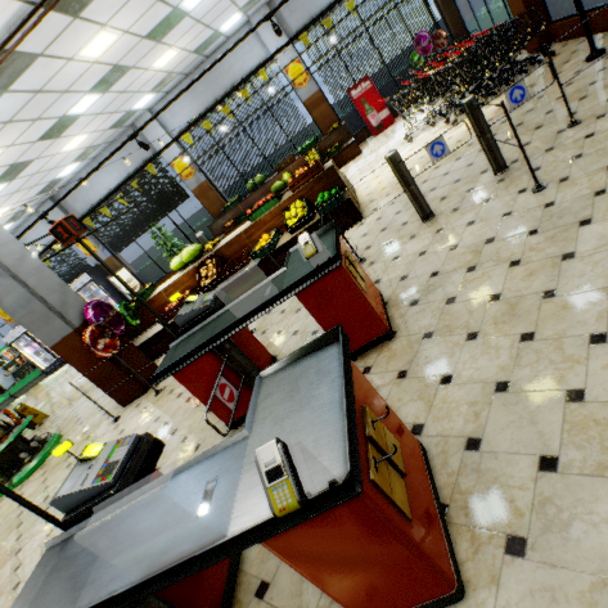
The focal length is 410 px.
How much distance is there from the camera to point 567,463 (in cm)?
191

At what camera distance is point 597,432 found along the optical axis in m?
1.93

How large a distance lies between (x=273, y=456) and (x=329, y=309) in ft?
7.88

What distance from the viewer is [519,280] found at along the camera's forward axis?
127 inches

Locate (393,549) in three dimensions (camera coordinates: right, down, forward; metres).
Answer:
(0.36, 0.98, 1.59)

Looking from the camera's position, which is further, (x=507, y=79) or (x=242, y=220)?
(x=242, y=220)

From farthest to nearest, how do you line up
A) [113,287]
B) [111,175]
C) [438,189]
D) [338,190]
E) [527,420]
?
[113,287] > [111,175] > [338,190] > [438,189] > [527,420]

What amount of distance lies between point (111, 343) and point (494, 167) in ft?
20.6

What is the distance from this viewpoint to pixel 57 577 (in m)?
2.22

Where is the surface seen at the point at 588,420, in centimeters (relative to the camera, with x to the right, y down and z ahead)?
(148, 61, 200)

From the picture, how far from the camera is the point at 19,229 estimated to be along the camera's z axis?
16.9 meters

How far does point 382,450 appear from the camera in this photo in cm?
180

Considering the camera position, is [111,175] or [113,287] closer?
[111,175]

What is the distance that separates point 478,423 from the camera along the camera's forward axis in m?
2.43

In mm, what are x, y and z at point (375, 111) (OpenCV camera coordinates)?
(2427, -6323, 13594)

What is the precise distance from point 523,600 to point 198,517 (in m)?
1.43

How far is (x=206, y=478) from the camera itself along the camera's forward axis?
2030 mm

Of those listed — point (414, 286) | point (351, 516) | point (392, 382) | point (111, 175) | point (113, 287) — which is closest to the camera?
point (351, 516)

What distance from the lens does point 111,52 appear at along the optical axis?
28.5 feet

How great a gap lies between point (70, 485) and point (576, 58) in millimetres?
9066

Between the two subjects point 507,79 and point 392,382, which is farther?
point 507,79

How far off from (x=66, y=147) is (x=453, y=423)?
43.2 feet

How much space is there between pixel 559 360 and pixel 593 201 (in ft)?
6.13
